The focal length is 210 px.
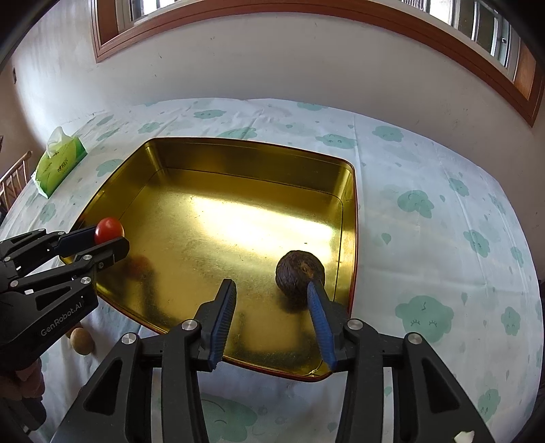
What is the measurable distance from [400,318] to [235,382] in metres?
0.139

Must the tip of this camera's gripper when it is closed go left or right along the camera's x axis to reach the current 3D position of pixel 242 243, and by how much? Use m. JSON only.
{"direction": "left", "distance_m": 0.026}

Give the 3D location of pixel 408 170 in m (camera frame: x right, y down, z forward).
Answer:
(0.205, -0.091, 0.256)

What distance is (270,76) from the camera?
428 millimetres

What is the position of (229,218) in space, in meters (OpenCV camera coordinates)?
(-0.041, -0.012, 0.198)

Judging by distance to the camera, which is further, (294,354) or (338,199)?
(338,199)

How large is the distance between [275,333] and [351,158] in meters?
0.238

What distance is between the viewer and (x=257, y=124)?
12.26 inches

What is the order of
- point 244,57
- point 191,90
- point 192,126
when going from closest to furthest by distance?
point 192,126
point 244,57
point 191,90

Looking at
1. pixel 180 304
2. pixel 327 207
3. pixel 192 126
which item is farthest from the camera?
pixel 192 126

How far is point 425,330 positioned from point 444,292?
0.160 ft

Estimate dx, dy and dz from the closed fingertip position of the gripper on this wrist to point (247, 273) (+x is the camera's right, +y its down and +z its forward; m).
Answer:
(-0.021, -0.002, 0.038)

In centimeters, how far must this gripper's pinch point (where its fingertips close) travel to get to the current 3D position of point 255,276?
3.9

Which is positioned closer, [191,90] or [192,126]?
[192,126]

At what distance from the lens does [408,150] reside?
29.1 cm

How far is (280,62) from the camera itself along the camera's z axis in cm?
39.4

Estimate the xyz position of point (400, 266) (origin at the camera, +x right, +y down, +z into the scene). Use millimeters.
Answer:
(121, 33, 169)

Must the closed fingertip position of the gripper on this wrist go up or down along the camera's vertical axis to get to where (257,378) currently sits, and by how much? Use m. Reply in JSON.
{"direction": "down", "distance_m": 0.065}

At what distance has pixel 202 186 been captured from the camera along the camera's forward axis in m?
0.223

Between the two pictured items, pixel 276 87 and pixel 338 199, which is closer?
pixel 338 199

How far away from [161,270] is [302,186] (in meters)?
0.162

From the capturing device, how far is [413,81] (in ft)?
1.045

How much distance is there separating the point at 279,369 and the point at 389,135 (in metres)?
0.394

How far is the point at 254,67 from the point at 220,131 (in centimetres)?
29.0

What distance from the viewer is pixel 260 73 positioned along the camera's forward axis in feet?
1.404

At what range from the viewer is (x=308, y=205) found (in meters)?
0.207

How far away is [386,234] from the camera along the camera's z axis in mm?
190
